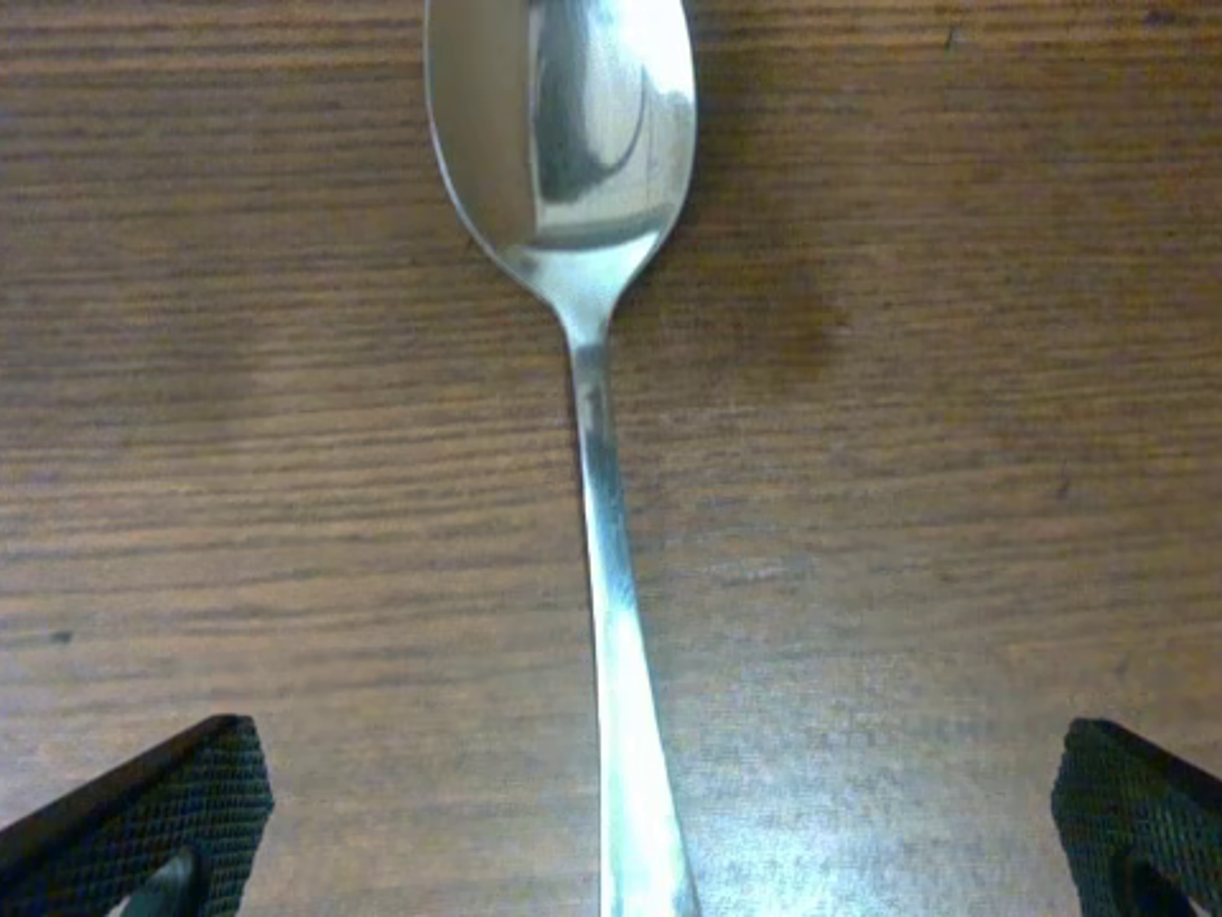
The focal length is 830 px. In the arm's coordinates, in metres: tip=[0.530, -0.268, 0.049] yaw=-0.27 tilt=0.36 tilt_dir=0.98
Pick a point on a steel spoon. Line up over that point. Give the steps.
Steel spoon: pixel (561, 75)
Where the gripper would land: (619, 630)
Error right in the picture ≈ -0.010 m
Error up in the picture ≈ 0.089 m
Picture right, in the arm's axes = (cos(yaw), sin(yaw)) = (cos(-0.27), sin(-0.27)) = (0.964, -0.267)
Picture up, in the arm's axes = (-sin(yaw), cos(yaw)) = (0.267, 0.964)
Move = error right × picture right + error up × picture up = -0.010 × (0.964, -0.267) + 0.089 × (0.267, 0.964) = (0.014, 0.088) m
Goal = tip + move = (0.530, -0.268) + (0.014, 0.088) = (0.544, -0.180) m
Distance to move = √(0.014² + 0.088²) = 0.089 m
Lined up already (within 0.02 m)? 0.089 ≥ 0.02, so no
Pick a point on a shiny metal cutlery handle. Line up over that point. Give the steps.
Shiny metal cutlery handle: pixel (645, 874)
Where the gripper would land: (619, 630)
Error right in the picture ≈ 0.005 m
Error up in the picture ≈ -0.047 m
Picture right, in the arm's axes = (cos(yaw), sin(yaw)) = (cos(-0.27), sin(-0.27)) = (0.964, -0.267)
Picture up, in the arm's axes = (-sin(yaw), cos(yaw)) = (0.267, 0.964)
Move = error right × picture right + error up × picture up = 0.005 × (0.964, -0.267) + (-0.047) × (0.267, 0.964) = (-0.008, -0.047) m
Goal = tip + move = (0.530, -0.268) + (-0.008, -0.047) = (0.522, -0.315) m
Distance to move = √((-0.008)² + (-0.047)²) = 0.048 m
Lined up already (within 0.02 m)? 0.048 ≥ 0.02, so no
